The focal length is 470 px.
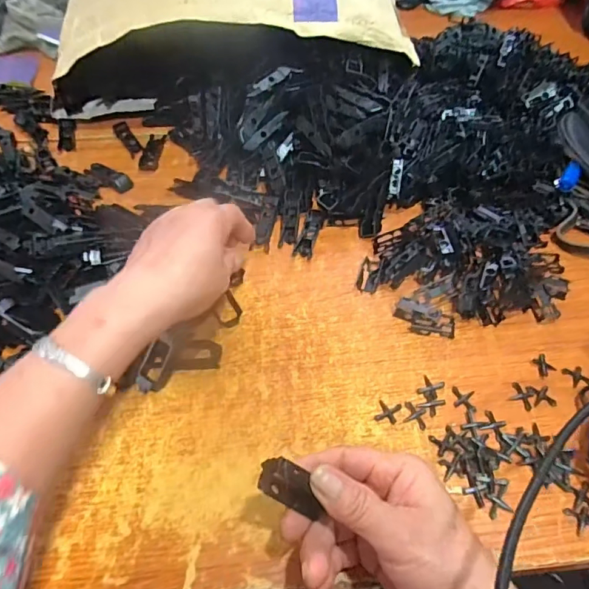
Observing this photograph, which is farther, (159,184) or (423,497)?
(159,184)

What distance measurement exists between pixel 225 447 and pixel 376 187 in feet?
0.98

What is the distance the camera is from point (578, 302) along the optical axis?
42.0 centimetres

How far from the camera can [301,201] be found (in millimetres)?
499

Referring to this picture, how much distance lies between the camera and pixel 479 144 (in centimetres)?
49.9

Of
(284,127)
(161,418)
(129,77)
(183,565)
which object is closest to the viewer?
(183,565)

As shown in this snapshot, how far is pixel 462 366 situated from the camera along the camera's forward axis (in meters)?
0.39

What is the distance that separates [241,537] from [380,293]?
234mm

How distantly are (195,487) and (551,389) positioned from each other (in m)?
0.29

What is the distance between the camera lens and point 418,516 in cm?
25.6

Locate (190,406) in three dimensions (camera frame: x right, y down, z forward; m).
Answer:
(-0.081, 0.088, 0.377)

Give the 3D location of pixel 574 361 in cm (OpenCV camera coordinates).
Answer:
(24.0, 5.8, 38.5)

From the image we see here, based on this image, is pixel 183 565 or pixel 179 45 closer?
pixel 183 565

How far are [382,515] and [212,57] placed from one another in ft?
1.83

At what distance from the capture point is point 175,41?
58.0 cm

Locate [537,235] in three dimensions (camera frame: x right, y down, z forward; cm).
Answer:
(25.1, -6.1, 46.2)

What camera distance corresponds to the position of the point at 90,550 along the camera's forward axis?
318 millimetres

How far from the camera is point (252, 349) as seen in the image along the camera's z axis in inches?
15.99

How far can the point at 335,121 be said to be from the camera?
52.0 cm

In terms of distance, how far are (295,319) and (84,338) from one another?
0.620ft

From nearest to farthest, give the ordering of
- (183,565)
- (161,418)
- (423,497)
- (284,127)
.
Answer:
(423,497)
(183,565)
(161,418)
(284,127)

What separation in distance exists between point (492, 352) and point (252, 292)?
0.736 ft

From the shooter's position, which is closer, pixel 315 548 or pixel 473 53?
pixel 315 548
